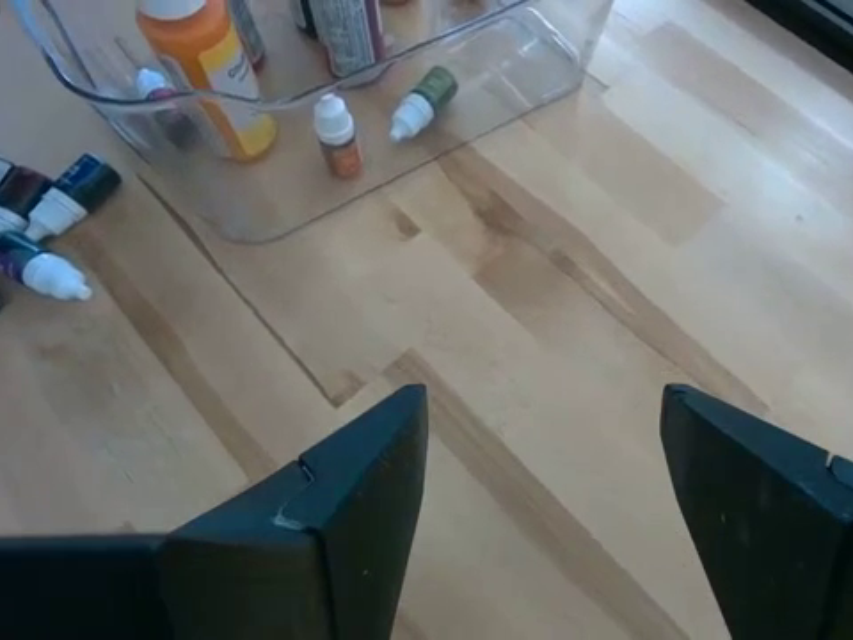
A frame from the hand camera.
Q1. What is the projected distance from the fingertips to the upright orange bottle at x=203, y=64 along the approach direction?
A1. 0.171 meters

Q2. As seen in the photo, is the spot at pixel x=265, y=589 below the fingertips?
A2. yes

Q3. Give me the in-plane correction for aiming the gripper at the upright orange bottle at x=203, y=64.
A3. left 0.139 meters, up 0.071 meters

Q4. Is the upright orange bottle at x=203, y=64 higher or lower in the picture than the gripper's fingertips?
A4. higher

